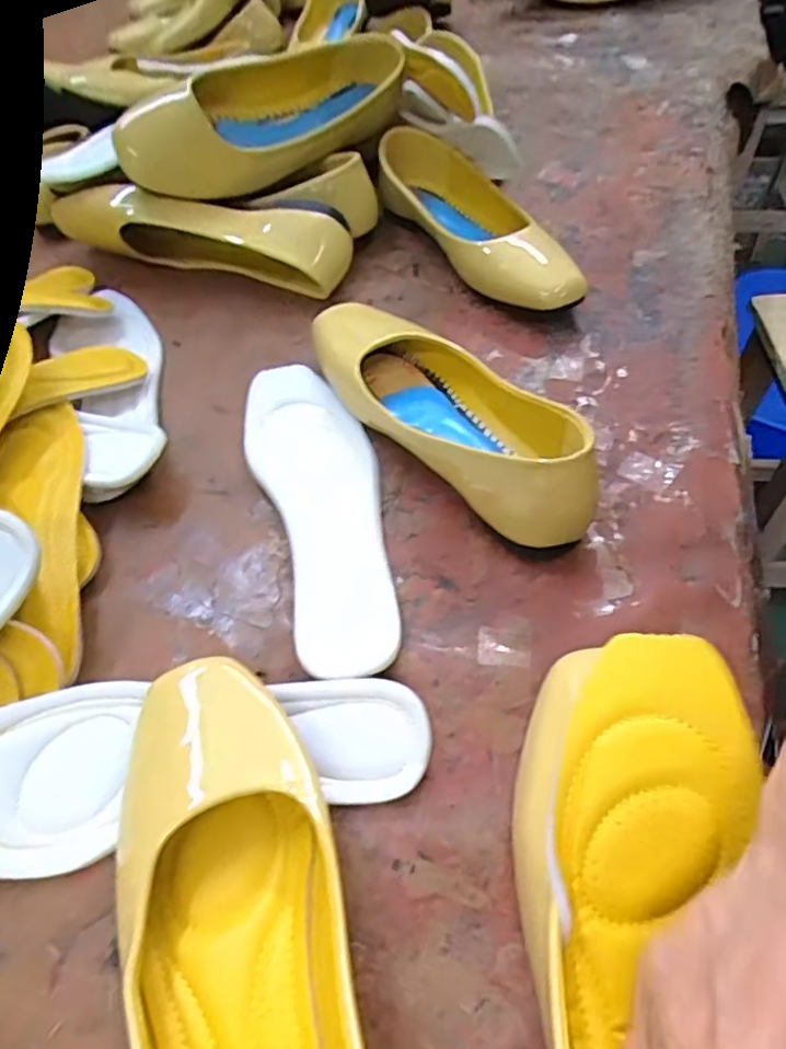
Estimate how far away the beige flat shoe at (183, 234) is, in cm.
53.6
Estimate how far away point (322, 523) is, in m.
0.377
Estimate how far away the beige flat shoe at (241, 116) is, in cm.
51.4
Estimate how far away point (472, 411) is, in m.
0.373
